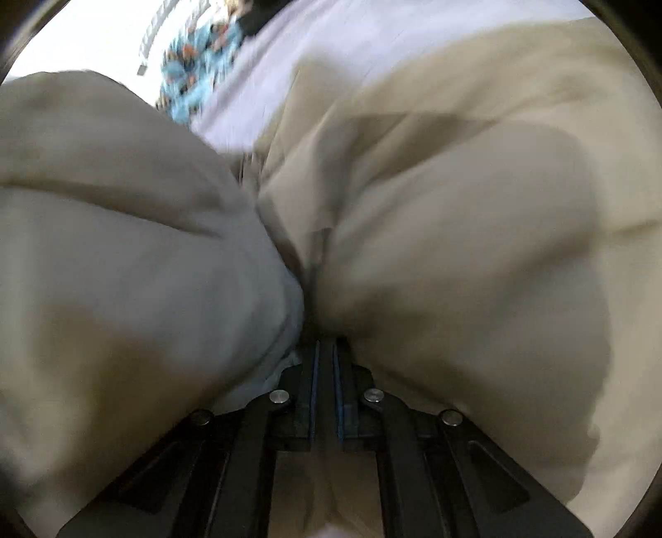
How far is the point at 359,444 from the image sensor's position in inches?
2.56

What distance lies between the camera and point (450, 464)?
0.050 m

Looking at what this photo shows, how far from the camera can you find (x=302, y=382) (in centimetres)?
8.7

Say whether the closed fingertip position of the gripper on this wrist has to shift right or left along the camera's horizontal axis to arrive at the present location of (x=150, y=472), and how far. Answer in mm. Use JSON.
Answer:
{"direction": "left", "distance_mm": 49}

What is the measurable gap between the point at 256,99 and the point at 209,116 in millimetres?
172

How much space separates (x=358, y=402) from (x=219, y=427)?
4.5cm

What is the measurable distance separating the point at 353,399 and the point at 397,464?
0.103ft

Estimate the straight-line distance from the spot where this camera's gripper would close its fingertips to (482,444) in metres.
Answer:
0.090

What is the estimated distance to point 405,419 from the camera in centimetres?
6.5

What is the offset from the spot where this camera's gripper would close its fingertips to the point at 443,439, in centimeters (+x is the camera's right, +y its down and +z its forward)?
(3.4, 0.9, -7.0)

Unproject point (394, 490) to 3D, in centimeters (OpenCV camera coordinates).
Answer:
(1.6, 4.6, 4.2)

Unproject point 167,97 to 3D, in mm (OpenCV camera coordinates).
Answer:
(-402, -488, 436)

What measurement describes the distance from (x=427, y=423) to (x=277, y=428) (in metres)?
0.045

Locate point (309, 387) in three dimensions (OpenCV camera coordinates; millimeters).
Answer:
(-4, 36, 85)

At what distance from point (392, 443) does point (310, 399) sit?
0.105 feet

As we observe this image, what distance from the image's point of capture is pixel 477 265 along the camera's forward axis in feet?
0.230

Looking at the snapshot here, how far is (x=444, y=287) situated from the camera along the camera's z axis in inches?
3.09

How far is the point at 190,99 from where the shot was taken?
406 mm

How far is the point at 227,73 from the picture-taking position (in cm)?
30.6

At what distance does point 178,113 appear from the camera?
0.419 metres

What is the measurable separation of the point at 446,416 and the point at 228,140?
36.4 centimetres
